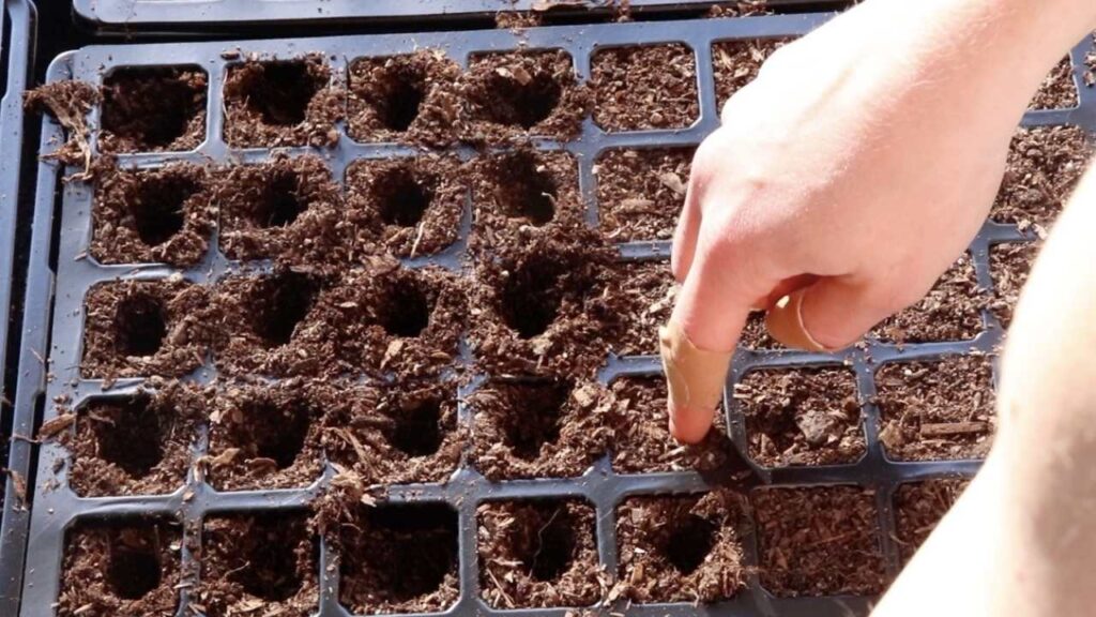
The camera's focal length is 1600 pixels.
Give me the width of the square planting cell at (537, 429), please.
39 mm
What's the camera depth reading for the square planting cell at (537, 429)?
471 mm
